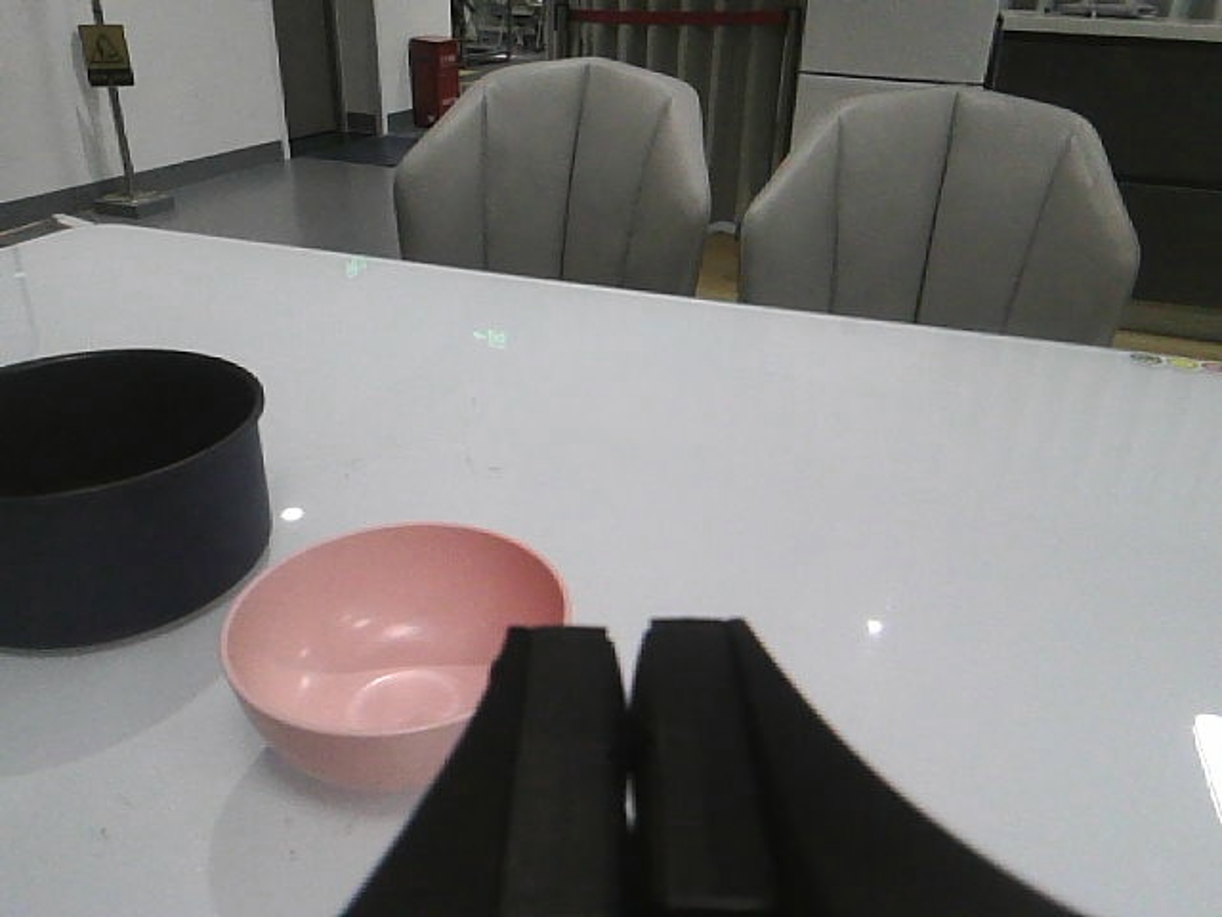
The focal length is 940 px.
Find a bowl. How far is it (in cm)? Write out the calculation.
Position in the image: (358, 648)
Edges: (278, 753), (470, 527)
Apparent size = sqrt((470 - 278)**2 + (753 - 527)**2) = 297 px
Real size ~ 12.8 cm
Distance from the camera = focal length * real size / apparent size = 940 * 12.8 / 297 = 40.5 cm
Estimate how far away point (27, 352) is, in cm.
75.8
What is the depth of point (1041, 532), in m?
0.556
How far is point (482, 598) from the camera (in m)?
0.430
